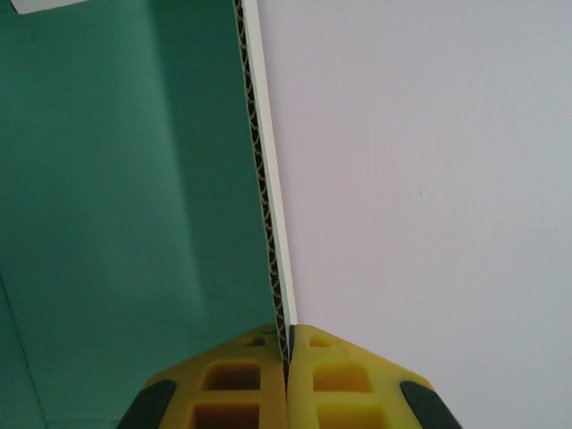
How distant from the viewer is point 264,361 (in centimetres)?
7.2

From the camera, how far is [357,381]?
72 mm

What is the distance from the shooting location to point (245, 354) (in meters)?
0.074

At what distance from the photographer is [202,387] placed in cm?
6.4

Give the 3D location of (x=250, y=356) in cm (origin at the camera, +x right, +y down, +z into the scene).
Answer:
(-0.8, 3.0, 7.4)

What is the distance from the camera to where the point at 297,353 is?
7.4 cm

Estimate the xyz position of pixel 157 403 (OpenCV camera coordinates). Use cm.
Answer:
(-2.2, 3.1, 5.7)

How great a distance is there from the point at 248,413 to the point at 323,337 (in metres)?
0.029

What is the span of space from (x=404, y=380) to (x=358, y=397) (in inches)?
0.41

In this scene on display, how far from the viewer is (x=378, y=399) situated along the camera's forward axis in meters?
0.059

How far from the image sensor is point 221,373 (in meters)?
0.070

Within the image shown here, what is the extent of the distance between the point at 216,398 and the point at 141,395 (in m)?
0.013

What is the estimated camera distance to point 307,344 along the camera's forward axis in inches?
3.11
